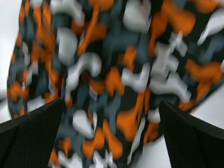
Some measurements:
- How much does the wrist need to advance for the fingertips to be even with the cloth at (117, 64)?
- Something like 0.085 meters.
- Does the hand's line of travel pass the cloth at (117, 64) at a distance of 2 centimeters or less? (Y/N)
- N
